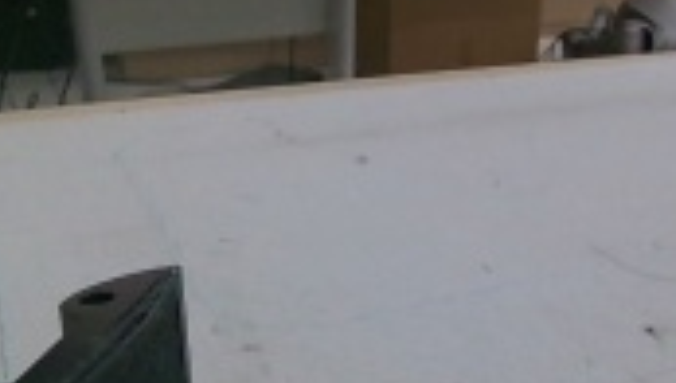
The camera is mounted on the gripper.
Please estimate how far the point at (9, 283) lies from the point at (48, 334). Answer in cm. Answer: 3.5
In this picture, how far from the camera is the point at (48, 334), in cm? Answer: 24.0
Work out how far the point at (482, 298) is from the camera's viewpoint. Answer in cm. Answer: 25.7
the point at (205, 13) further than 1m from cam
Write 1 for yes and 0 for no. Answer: 1
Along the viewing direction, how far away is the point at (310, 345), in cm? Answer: 23.5
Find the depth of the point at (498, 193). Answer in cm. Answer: 33.3
